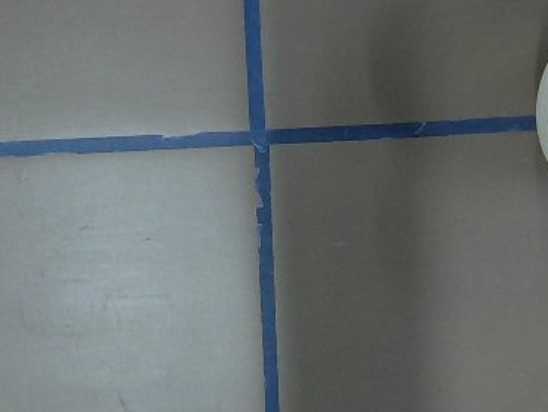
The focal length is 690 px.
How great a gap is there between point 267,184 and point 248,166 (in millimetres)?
17

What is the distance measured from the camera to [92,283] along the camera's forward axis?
46.6 centimetres

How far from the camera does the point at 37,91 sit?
438mm

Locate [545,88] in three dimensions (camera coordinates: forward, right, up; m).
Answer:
(0.409, 0.159, 0.069)

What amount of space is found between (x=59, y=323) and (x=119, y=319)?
0.136 feet

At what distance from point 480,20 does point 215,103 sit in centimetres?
17.5

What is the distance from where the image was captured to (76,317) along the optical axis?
471 mm

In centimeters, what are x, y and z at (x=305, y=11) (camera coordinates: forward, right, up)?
(43.2, 2.0, 12.3)

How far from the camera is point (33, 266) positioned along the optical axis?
46.2cm

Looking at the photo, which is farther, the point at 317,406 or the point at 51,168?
the point at 317,406

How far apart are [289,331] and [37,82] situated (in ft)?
0.78

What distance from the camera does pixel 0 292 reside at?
0.47 metres

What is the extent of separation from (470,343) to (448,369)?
0.02m

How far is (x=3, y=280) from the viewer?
0.46m

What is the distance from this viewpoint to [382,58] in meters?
0.44

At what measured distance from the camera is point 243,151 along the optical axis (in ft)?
1.48

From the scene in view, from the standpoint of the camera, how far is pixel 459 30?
43.8 centimetres

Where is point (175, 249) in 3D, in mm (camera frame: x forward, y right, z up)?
(463, -67, -30)

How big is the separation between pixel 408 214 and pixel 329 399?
0.14 metres

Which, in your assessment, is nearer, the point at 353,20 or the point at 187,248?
the point at 353,20

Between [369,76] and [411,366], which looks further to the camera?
[411,366]
